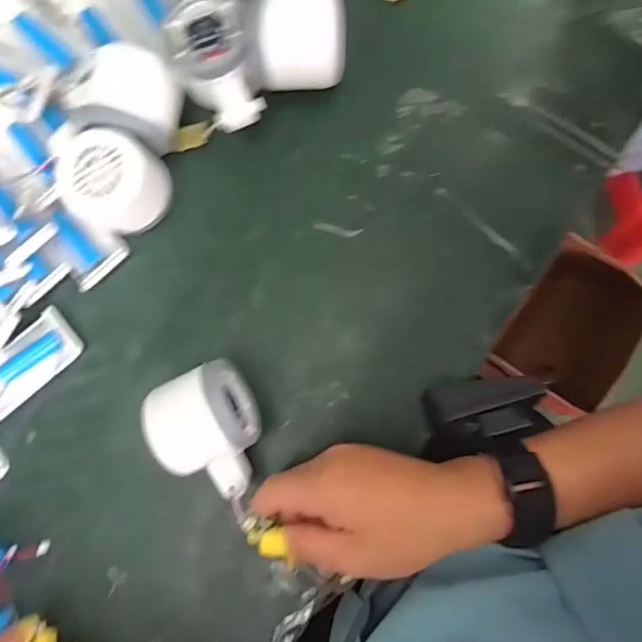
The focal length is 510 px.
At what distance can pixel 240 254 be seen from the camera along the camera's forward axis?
0.363m

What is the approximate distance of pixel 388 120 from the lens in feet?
1.168

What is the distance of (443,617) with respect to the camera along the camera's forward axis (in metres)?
0.297

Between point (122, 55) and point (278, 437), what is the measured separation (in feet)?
0.873

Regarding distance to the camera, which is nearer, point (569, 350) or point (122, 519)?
point (122, 519)

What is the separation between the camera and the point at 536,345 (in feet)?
3.115

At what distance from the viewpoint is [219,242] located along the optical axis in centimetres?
36.5

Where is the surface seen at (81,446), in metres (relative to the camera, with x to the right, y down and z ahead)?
(-0.171, 0.090, 0.365)

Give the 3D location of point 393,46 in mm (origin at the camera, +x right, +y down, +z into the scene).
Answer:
(52, -195, 362)

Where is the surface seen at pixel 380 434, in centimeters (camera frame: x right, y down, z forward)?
(4.0, 7.6, 34.2)

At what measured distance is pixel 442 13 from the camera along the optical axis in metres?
0.362

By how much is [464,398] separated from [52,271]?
0.297 metres

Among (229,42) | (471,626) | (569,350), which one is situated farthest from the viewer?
(569,350)

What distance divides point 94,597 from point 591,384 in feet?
2.353

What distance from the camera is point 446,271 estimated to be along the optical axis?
1.126ft

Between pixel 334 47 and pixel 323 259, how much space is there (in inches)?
5.52

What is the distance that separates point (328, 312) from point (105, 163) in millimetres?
174

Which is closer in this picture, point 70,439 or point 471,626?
point 471,626

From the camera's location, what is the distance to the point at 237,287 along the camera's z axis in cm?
36.1

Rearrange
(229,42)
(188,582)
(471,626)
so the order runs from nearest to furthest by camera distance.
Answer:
1. (471,626)
2. (229,42)
3. (188,582)

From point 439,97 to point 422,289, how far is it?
5.39 inches

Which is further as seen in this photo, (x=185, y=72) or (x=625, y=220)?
(x=625, y=220)

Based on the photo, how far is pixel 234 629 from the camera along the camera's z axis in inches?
13.83
